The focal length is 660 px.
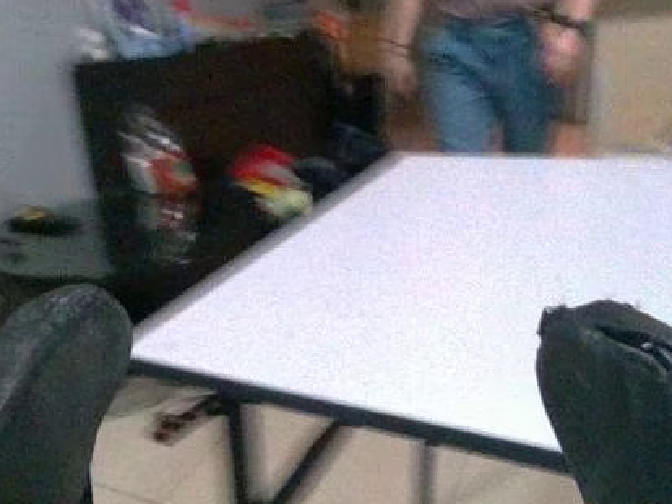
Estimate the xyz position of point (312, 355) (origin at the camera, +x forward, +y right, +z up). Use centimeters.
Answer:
(47.4, -1.7, -7.5)

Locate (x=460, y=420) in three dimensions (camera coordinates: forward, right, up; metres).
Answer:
(0.391, 0.072, -0.099)

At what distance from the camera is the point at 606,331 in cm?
8.5

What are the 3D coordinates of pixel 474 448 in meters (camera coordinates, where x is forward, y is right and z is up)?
(0.383, 0.079, -0.112)

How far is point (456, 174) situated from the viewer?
90.2 centimetres

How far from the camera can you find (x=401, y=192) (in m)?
0.85

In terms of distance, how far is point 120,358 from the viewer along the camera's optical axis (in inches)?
3.69

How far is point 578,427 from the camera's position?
90 millimetres

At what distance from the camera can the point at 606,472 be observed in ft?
0.28

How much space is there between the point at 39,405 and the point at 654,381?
67 mm

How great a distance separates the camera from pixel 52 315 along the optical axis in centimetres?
7.6

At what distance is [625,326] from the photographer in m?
0.08

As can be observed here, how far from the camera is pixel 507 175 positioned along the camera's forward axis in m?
0.88
